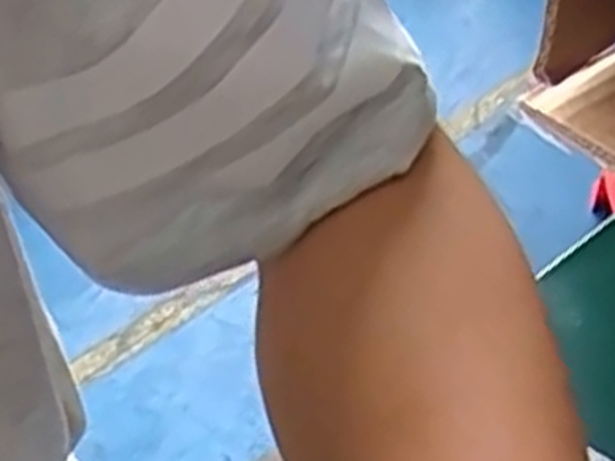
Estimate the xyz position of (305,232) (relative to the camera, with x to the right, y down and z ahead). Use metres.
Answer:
(-0.001, 0.000, 0.289)

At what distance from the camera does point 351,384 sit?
0.857 ft

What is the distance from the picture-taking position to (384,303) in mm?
270

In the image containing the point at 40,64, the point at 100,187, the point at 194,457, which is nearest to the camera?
the point at 40,64

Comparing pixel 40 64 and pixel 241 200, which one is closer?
pixel 40 64

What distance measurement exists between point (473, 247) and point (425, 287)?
2.1 cm

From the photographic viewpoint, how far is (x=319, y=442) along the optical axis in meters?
0.263

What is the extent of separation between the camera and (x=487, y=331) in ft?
0.868

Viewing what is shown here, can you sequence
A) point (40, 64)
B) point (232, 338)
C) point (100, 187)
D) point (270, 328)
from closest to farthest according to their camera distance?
1. point (40, 64)
2. point (100, 187)
3. point (270, 328)
4. point (232, 338)

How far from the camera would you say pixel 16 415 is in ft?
1.005

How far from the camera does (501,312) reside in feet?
0.888

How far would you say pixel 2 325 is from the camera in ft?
0.940

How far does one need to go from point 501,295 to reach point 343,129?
0.059m

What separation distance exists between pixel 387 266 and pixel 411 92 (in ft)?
0.159

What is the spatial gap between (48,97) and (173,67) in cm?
2.9

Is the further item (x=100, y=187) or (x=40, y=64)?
(x=100, y=187)

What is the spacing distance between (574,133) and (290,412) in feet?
0.617

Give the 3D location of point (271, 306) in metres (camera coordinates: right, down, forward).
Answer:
(-0.010, 0.021, 0.302)

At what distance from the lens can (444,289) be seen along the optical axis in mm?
271

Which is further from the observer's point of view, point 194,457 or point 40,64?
point 194,457

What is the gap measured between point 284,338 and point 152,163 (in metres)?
0.058

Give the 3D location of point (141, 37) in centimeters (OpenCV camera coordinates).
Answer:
(-3.6, -4.2, 24.4)

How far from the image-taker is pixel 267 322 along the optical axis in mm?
305
